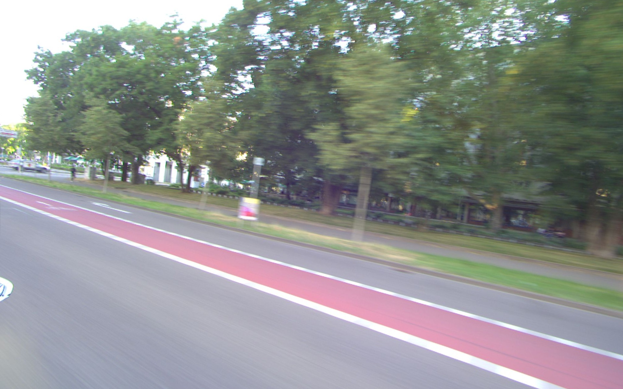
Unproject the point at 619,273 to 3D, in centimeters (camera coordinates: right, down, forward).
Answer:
(1076, 237, 1123)

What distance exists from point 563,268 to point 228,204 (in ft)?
63.3

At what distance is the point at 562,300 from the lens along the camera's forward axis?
7160 millimetres

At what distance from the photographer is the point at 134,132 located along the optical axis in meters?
24.6

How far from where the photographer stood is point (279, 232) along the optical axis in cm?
1324

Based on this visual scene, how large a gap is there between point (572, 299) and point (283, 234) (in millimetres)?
8940

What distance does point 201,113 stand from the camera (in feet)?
54.5

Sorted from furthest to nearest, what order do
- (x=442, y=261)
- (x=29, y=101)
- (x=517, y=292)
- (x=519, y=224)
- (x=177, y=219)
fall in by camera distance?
1. (x=519, y=224)
2. (x=29, y=101)
3. (x=177, y=219)
4. (x=442, y=261)
5. (x=517, y=292)

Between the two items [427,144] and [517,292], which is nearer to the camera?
[517,292]

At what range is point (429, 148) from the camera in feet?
46.8

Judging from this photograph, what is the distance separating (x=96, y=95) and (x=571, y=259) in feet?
99.9

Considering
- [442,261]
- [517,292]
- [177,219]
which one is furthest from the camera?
[177,219]

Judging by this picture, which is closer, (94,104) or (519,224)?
(94,104)

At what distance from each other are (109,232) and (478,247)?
13.7m

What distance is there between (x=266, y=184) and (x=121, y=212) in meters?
10.1

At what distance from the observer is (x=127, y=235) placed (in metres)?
8.68

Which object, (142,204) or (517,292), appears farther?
(142,204)

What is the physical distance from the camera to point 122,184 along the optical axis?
113 ft

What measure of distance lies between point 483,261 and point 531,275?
1.38 m

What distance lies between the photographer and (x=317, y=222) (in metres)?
18.0

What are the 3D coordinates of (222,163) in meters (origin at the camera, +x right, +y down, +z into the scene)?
(-4.57, -1.91, 16.19)

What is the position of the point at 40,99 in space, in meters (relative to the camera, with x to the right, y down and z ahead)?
(-26.53, -9.79, 31.21)

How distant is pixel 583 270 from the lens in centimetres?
1134
